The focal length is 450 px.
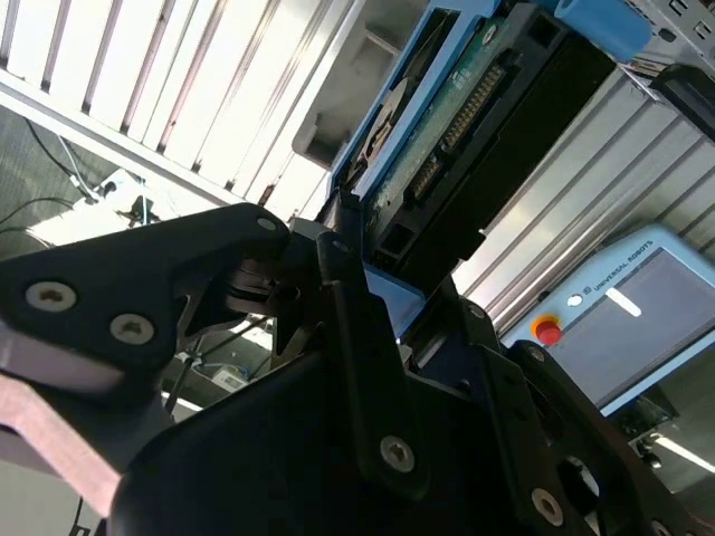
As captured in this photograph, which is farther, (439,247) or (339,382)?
(439,247)

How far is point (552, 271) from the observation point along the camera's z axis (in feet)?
1.816

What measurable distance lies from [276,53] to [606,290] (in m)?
0.454

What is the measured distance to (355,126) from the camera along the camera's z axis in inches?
17.70

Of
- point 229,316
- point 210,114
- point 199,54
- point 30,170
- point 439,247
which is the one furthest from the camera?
point 30,170

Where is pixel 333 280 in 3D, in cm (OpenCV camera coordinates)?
(-0.5, 0.3, 9.9)

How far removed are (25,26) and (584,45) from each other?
0.508 meters

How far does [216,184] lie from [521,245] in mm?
364

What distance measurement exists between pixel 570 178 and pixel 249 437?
509 millimetres

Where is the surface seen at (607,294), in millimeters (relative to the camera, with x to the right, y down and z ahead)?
(303, 34, 531)

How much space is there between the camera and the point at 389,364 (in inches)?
3.23

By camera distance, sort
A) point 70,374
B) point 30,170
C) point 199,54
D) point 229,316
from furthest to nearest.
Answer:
point 30,170 → point 199,54 → point 229,316 → point 70,374

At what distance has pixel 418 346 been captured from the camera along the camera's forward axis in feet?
0.435

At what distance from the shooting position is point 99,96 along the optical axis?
1.459 ft

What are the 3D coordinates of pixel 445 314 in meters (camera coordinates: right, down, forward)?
(0.026, 0.014, 0.131)

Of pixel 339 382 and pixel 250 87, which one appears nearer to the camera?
pixel 339 382

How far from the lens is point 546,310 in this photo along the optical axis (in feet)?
1.788

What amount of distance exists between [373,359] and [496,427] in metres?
0.026

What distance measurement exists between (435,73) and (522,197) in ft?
1.288

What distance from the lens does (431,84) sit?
14.1 cm

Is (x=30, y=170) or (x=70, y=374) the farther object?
(x=30, y=170)

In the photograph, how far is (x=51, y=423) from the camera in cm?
6.1

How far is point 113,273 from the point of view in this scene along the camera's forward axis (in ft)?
0.245
